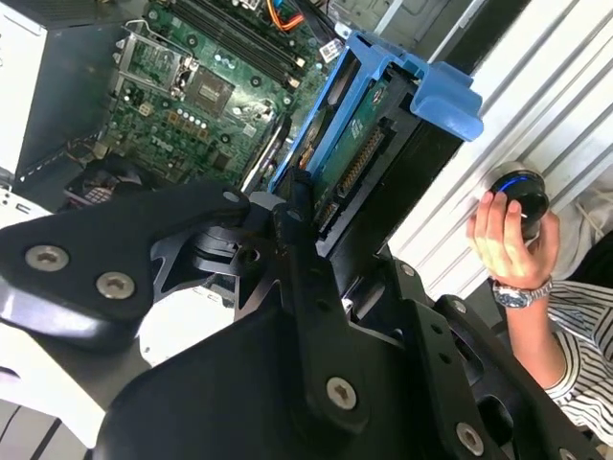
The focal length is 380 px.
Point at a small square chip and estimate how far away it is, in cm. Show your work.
Location: (209, 91)
Edge pixels: (192, 82), (227, 102)
Size in the image = √((227 - 192)² + (102 - 82)²) = 40 px
Actual size ≈ 4.2 cm
Distance from the camera = focal length · actual size / size in the image = 380 · 4.2 / 40 = 39.9 cm
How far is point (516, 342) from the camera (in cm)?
60.6
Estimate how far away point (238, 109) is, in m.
0.419
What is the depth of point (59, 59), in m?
0.292
